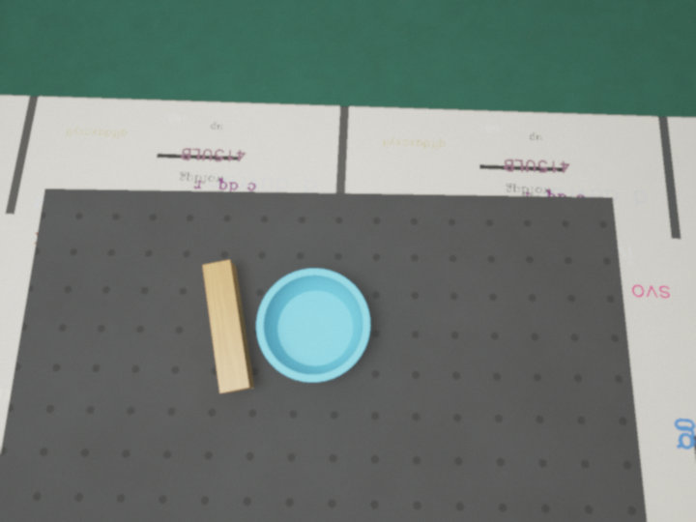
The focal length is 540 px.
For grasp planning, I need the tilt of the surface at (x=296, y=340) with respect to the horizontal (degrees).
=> 0
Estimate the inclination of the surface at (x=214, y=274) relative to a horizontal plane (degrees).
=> 0
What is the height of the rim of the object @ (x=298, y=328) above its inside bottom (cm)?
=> 2.0
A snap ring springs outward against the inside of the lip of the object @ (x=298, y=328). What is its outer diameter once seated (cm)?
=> 6.5
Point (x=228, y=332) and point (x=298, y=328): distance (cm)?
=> 4.7
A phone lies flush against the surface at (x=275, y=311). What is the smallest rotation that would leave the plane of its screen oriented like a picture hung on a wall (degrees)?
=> 23
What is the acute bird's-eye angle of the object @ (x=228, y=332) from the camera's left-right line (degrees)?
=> 79
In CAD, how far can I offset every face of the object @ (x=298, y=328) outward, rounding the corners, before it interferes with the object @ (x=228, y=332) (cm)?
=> 1.1
